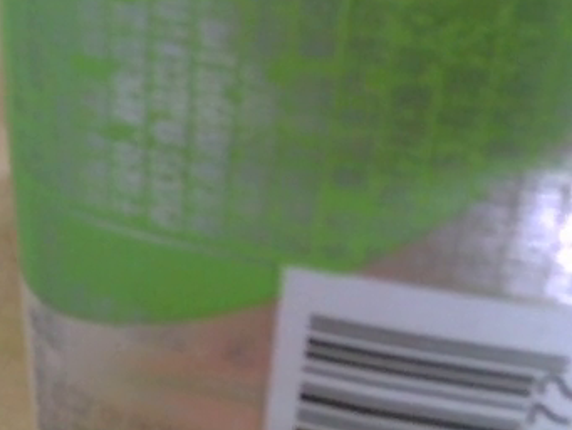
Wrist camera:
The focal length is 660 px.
Judge whether the point at column 289, row 96 lies more than 10 centimeters away from the camera. Answer: No
Q: distance between the point at column 384, row 294 and the point at column 289, row 96? Reply in plain English. Answer: The distance is about 1.6 centimeters.
How much distance separates the camera from the point at column 182, row 93? Reply in plain English. Answer: I'd estimate 4.7 centimeters.
How far from the camera would you say the point at column 270, row 123 is? Reply in plain English. Answer: 4.6 centimeters, roughly.
